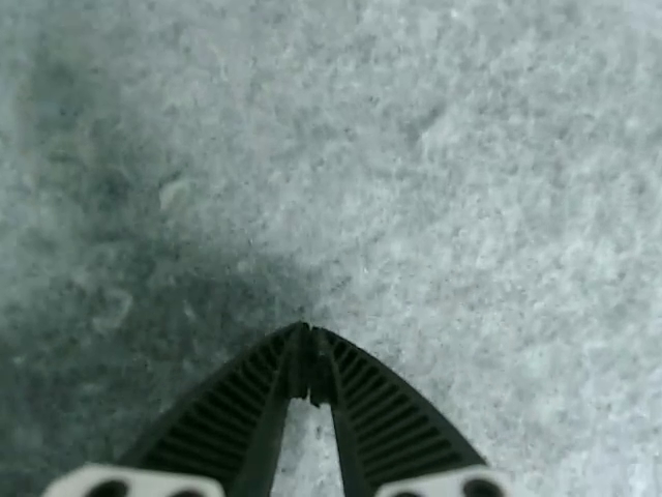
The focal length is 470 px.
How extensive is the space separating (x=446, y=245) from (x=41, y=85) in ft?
0.425

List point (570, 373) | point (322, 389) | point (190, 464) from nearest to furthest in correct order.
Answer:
1. point (190, 464)
2. point (322, 389)
3. point (570, 373)

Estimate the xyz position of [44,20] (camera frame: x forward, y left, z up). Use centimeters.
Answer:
(14.3, 9.2, 7.1)

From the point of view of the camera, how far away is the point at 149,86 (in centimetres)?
14.1

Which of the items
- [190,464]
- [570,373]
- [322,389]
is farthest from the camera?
[570,373]

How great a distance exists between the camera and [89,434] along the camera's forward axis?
12.7cm

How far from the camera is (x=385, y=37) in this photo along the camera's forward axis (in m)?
0.146

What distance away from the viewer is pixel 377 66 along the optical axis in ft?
0.474

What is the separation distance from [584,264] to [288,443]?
0.098 metres

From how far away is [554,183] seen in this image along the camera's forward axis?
0.139m

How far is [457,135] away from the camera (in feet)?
0.463

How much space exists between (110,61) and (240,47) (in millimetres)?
39

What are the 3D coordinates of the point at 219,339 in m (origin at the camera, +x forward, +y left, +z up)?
(0.131, 0.035, -0.025)

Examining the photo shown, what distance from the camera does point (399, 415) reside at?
0.092 metres

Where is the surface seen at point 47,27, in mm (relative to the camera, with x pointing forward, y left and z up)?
(143, 91, 68)

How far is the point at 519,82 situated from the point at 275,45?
0.251 feet

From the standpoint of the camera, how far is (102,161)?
0.136m

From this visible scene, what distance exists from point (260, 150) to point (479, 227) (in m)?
0.068

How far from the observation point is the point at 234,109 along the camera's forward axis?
0.141 meters

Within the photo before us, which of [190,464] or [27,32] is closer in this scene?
[190,464]

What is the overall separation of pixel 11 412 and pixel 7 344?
0.061 feet

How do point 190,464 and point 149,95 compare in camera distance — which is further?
point 149,95
